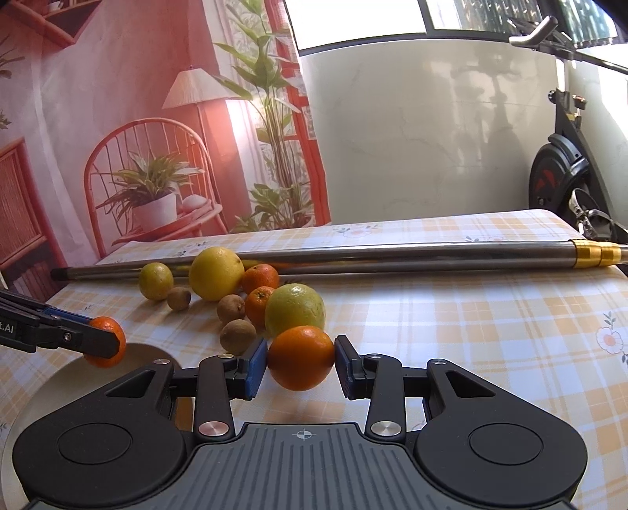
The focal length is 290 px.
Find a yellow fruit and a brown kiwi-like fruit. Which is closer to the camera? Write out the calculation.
Yellow fruit: pixel (216, 270), depth ≈ 28.5 cm
Brown kiwi-like fruit: pixel (230, 308), depth ≈ 25.5 cm
Compare the depths: 25.5 < 28.5
Answer: brown kiwi-like fruit
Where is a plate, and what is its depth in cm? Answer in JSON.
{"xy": [73, 381], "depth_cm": 19.8}
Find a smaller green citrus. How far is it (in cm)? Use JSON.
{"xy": [156, 277], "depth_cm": 32.1}
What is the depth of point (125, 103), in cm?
62.1
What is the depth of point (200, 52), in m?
0.708
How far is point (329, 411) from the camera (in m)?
0.164
